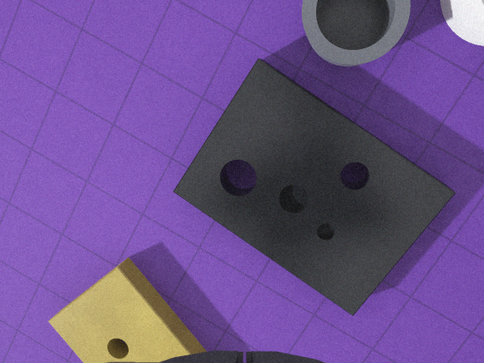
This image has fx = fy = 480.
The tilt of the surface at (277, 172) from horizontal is 0 deg.
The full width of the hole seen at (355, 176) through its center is 0.4 in.
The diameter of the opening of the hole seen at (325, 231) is 0.3 in.
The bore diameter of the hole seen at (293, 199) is 0.5 in.
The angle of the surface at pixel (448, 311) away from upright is 90 deg.
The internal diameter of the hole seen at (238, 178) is 0.6 in.
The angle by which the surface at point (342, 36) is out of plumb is 90 deg.
